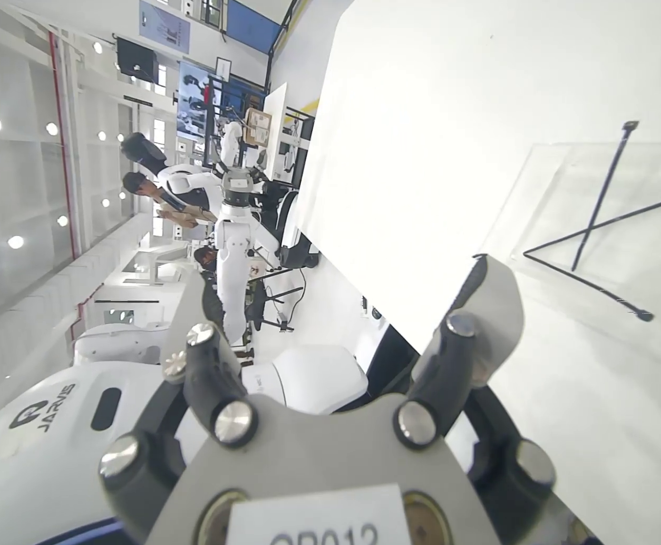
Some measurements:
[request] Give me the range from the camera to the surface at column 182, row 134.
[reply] About 396.7 cm
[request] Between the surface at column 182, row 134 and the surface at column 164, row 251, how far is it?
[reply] About 216.4 cm
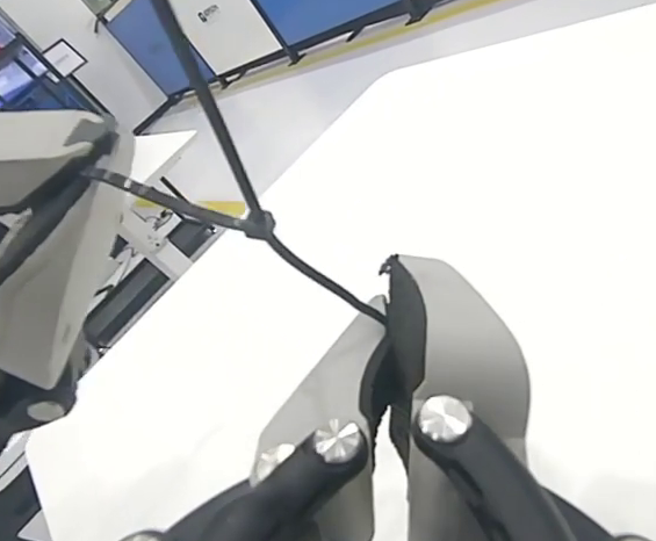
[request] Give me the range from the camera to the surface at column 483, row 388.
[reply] About 8.9 cm
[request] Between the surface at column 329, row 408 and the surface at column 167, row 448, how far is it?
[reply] About 31.8 cm
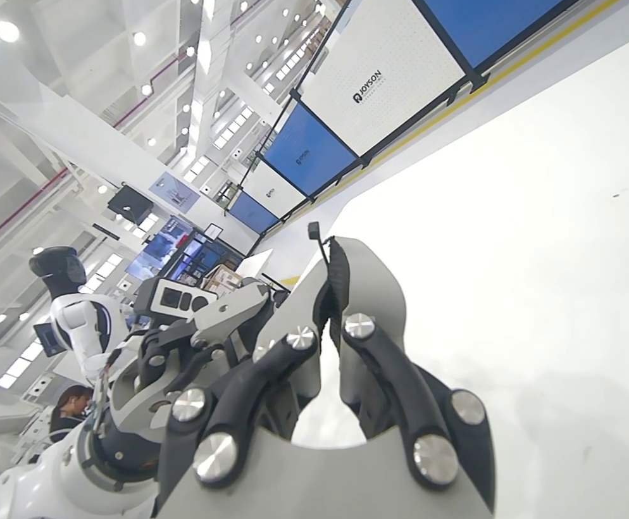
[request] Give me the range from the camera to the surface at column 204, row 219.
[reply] About 451.5 cm
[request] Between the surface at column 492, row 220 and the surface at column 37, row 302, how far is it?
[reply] About 655.0 cm
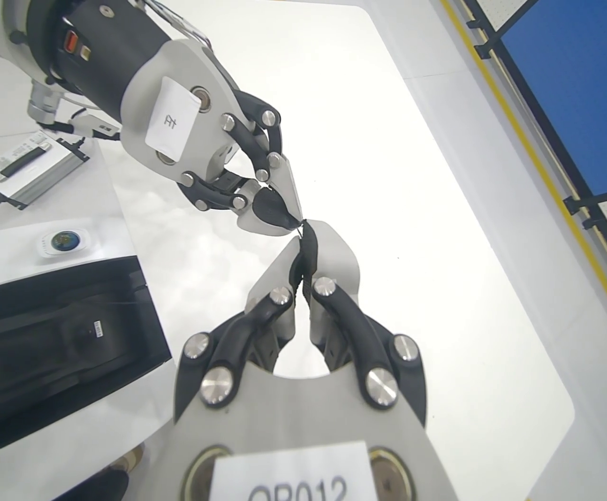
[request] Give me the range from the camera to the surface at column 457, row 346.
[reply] About 36.3 cm
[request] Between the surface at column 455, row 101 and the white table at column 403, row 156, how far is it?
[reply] About 145.7 cm
